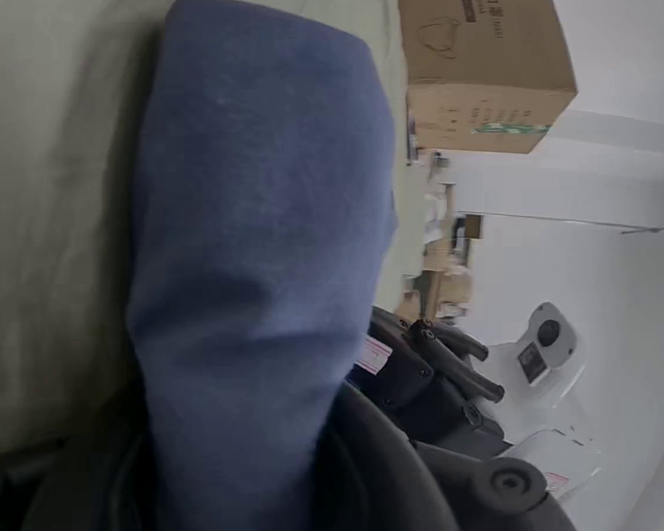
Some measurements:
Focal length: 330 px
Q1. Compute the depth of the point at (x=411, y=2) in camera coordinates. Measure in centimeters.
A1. That's 75.8 centimeters.

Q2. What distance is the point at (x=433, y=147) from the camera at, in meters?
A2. It's 1.225 meters away.

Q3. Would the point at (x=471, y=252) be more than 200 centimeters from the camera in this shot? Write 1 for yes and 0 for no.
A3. 1

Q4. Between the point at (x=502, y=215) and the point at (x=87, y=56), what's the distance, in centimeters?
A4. ~337.5 centimeters

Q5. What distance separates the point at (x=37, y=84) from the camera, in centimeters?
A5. It's about 3.6 centimeters away.

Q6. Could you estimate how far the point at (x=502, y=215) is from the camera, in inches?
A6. Roughly 116.0 inches.

